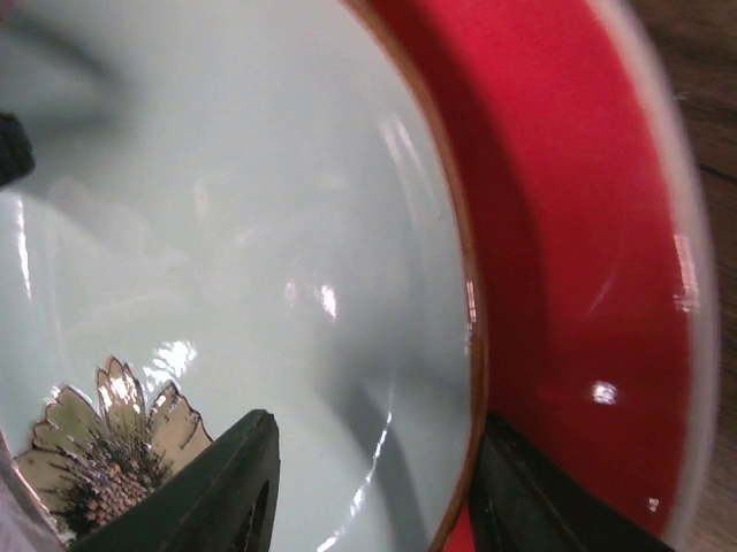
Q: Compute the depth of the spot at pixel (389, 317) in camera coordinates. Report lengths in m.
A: 0.108 m
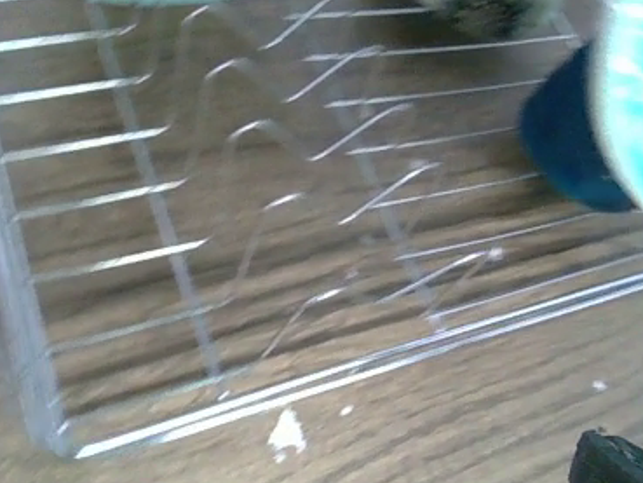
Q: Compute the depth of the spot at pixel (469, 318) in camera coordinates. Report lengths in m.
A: 0.366 m
